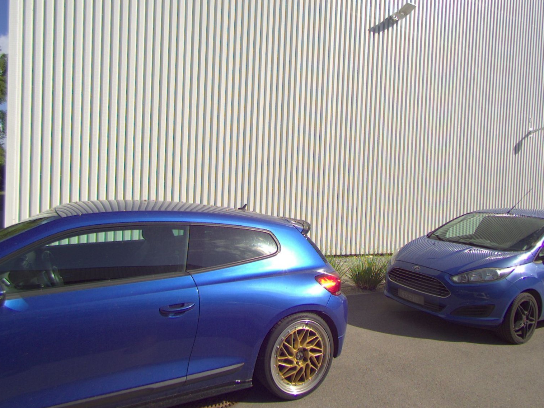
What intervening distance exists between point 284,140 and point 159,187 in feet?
9.70

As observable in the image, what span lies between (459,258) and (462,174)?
751cm

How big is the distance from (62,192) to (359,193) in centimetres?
658

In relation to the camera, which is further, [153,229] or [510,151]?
[510,151]

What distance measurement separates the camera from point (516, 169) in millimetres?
12098

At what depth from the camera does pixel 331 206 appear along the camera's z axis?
8.64m

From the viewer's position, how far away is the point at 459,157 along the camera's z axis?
10.8m

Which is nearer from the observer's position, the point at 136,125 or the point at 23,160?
the point at 23,160

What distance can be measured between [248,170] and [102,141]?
2.90m

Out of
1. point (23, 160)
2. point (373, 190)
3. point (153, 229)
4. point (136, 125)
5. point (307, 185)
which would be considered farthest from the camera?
point (373, 190)

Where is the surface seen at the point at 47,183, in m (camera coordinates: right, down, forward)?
(-3.84, -0.34, 5.85)

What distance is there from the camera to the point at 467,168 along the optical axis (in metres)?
11.0

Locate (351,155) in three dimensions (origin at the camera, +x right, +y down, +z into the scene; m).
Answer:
(1.95, -1.16, 8.88)

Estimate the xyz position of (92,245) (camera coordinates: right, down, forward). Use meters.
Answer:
(-1.15, 0.26, 2.21)

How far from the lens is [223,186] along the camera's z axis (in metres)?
7.28

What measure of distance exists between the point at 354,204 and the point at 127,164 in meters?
5.40

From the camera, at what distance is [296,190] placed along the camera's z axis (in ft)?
26.6

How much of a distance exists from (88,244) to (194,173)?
5046 millimetres

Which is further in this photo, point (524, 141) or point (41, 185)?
point (524, 141)

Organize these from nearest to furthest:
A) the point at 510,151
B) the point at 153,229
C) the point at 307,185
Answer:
1. the point at 153,229
2. the point at 307,185
3. the point at 510,151

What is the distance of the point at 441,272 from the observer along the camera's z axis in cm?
417

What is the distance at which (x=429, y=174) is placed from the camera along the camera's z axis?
33.4 ft

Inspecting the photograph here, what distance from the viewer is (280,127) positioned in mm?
7936
